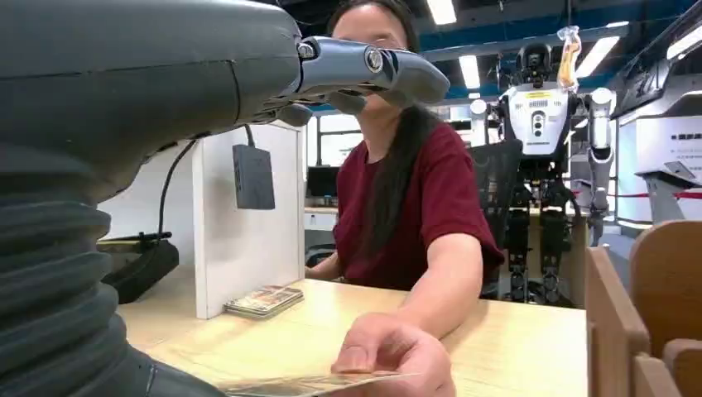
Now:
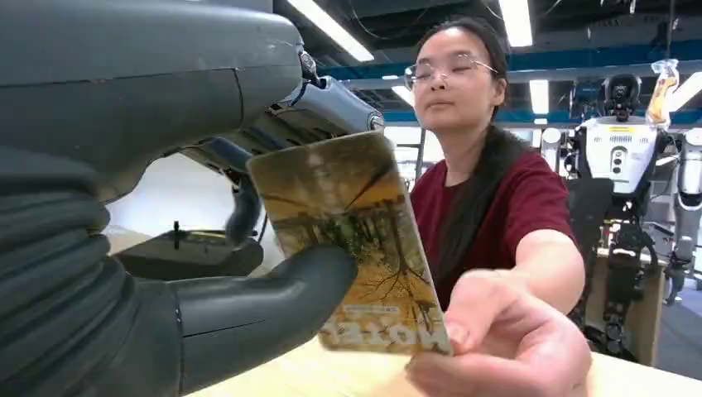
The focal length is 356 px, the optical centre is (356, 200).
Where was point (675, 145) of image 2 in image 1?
[584, 105]
